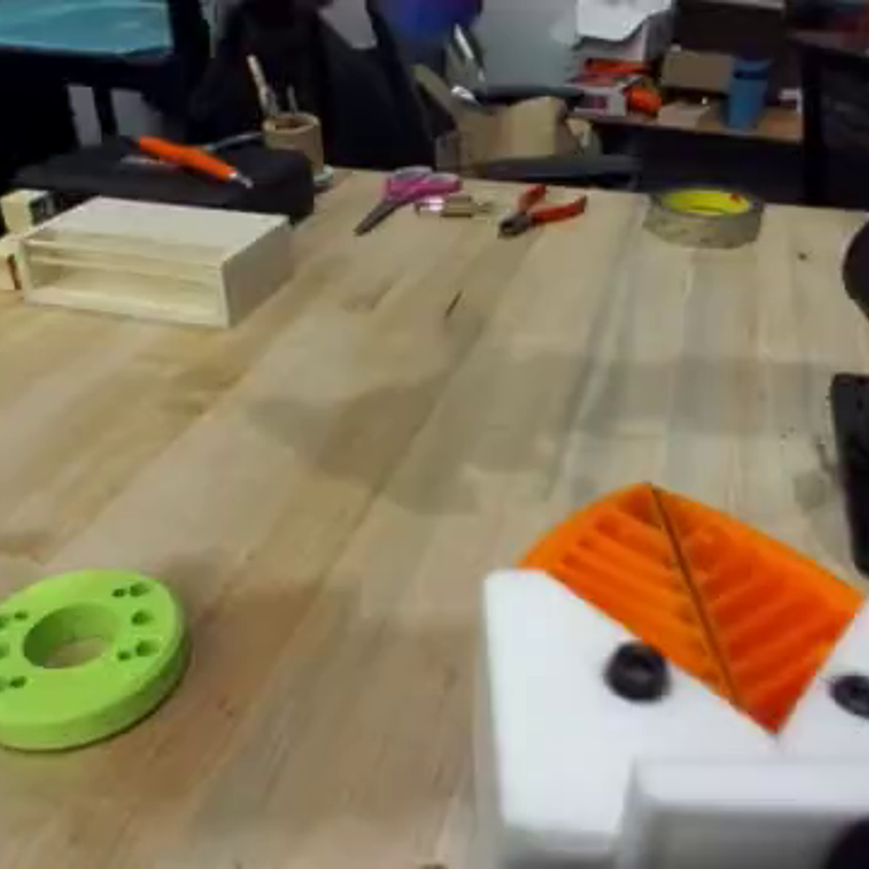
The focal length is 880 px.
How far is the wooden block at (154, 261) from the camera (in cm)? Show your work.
Physical size: about 20.8 cm
Opposite edges: (21, 246), (287, 276)
Size in pixels = sqrt((287 - 21)^2 + (276 - 246)^2) = 268 px
Depth = focal length * physical size / size in pixels = 880 * 20.8 / 268 = 68.3 cm
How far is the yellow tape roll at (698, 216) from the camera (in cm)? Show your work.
Physical size: about 10.2 cm
Opposite edges: (648, 218), (761, 218)
Size in pixels = 761 - 648 = 113 px
Depth = focal length * physical size / size in pixels = 880 * 10.2 / 113 = 79.4 cm
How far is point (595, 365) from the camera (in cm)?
60.5
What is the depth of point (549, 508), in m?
0.47
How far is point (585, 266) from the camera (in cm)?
76.0
